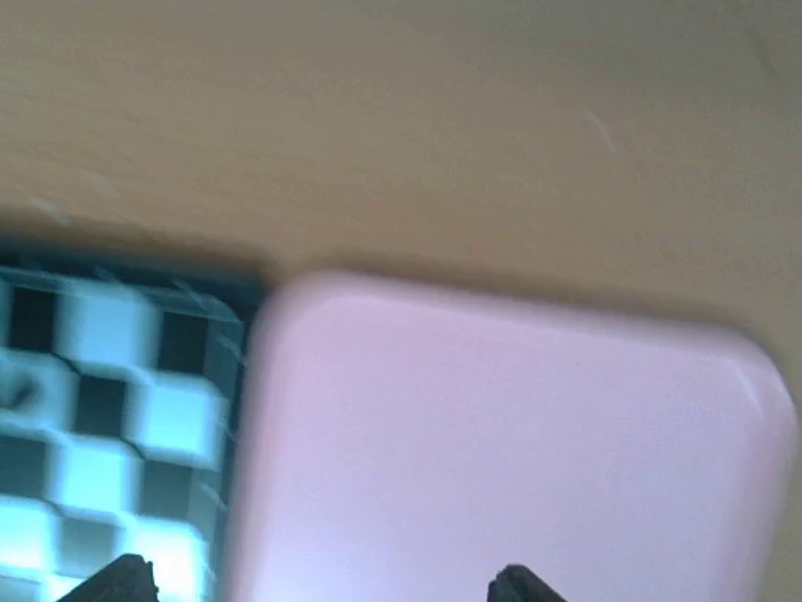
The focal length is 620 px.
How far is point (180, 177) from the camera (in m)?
0.256
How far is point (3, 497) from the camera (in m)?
0.261
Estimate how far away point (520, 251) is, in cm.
25.8
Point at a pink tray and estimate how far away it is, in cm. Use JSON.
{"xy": [441, 437], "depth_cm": 26.7}
